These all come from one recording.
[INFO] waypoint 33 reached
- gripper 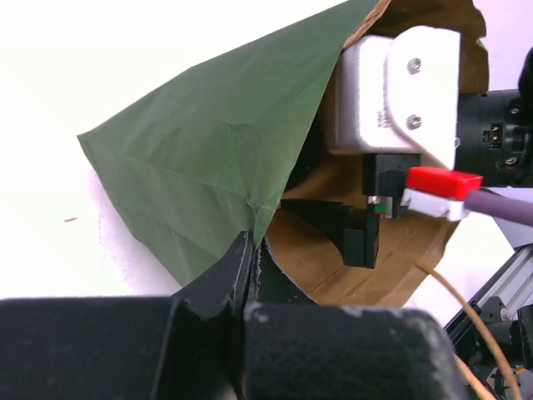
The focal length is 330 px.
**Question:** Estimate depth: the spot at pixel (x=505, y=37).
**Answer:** Roughly 619 mm.

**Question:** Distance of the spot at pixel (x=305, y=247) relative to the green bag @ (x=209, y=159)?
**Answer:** It comes to 130 mm.

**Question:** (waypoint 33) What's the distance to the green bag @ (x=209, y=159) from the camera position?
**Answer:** The camera is 154 mm from the green bag @ (x=209, y=159).

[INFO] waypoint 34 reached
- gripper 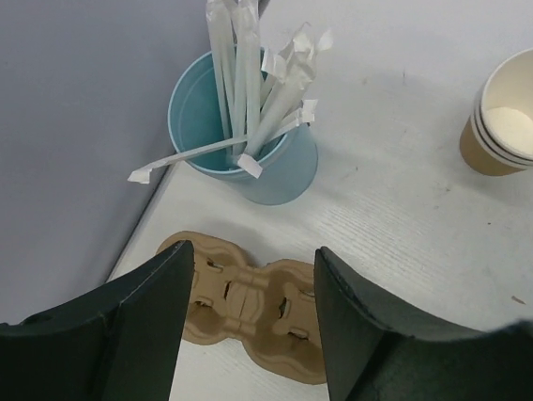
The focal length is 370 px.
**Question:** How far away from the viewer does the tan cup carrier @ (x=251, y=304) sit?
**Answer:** Depth: 355 mm.

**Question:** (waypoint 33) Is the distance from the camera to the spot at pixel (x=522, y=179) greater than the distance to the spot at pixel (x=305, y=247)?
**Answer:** no

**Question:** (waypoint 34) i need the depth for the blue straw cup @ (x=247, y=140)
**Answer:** Its depth is about 306 mm.

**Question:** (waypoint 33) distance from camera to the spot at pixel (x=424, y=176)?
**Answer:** I'd say 109 mm.

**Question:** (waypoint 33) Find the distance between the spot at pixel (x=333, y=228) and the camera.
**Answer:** Maybe 215 mm.

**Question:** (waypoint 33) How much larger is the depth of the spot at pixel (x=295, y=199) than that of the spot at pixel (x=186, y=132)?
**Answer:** By about 104 mm.

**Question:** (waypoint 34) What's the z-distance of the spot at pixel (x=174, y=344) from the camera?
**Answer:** Approximately 122 mm.

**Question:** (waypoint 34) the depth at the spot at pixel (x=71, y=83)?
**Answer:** Approximately 322 mm.

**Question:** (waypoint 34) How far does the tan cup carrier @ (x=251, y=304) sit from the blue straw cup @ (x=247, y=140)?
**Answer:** Approximately 158 mm.

